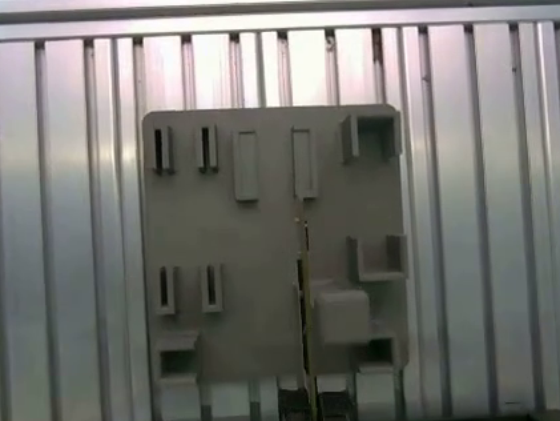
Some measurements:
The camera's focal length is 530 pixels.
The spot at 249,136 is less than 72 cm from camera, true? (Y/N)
Y
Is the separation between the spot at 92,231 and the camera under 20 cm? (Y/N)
N
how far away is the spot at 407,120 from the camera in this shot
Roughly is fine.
44 cm
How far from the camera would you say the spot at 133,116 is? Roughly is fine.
43 cm
